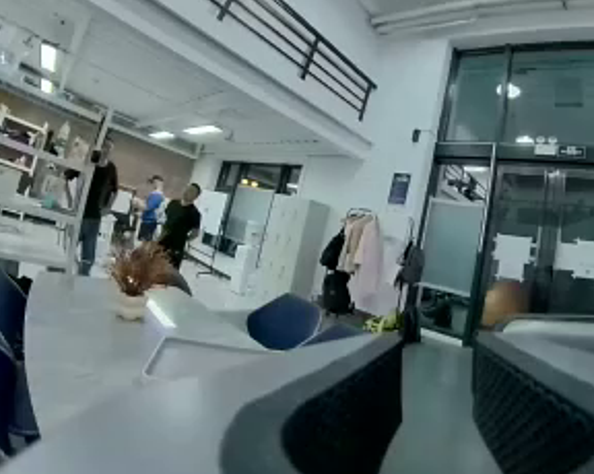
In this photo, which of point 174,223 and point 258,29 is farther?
point 174,223

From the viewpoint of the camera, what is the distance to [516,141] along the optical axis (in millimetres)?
3192

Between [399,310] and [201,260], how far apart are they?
4.657 m

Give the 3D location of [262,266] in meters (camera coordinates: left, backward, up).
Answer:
(0.531, -5.206, -0.463)

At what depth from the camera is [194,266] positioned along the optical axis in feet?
22.195

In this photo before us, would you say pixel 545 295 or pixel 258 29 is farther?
pixel 258 29

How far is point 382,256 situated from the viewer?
3937 mm

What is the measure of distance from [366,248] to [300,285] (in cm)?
138.1

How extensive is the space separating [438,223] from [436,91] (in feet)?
6.418

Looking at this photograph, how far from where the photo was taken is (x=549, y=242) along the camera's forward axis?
2.813 m

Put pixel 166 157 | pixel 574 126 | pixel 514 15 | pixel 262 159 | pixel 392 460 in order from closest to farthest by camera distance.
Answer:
1. pixel 392 460
2. pixel 574 126
3. pixel 514 15
4. pixel 262 159
5. pixel 166 157

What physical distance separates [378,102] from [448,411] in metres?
4.347

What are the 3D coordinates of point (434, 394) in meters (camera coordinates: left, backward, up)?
(-1.108, -2.539, -1.475)

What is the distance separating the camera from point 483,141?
3.539m

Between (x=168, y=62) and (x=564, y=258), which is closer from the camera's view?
(x=564, y=258)

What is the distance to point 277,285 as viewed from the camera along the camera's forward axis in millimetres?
4901

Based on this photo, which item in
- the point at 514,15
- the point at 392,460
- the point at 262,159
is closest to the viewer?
the point at 392,460

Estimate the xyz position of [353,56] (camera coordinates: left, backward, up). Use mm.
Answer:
(-701, -4390, 2789)

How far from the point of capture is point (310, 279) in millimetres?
4918

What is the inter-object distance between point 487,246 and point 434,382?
1.797m

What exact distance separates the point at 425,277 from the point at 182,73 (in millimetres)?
4014

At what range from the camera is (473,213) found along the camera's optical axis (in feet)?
11.745

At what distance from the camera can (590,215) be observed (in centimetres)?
245.6
